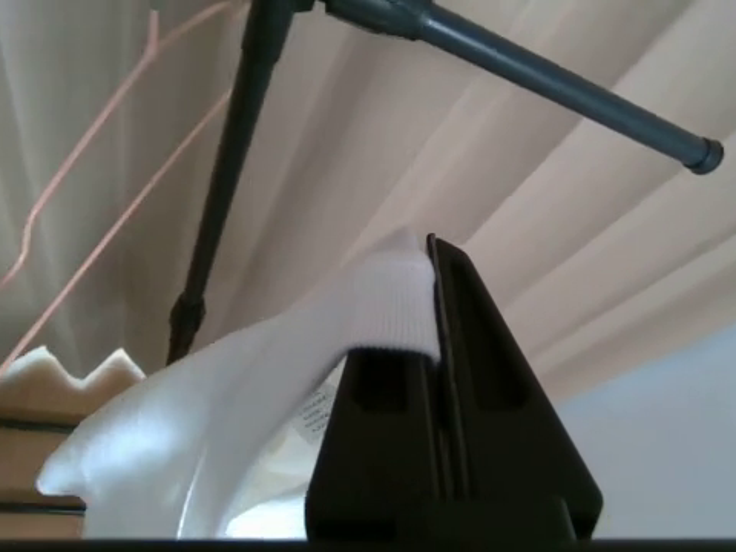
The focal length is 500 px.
pixel x=555, y=387 z-depth = 121 centimeters.
pixel x=48, y=282 z-depth = 89 centimeters.
pixel x=83, y=385 z-depth = 115 centimeters.
pixel x=227, y=164 z-depth = 34 centimeters.
pixel x=71, y=319 z-depth = 100 centimeters.
pixel x=580, y=408 z-depth = 119 centimeters.
pixel x=692, y=42 range from camera = 47 centimeters.
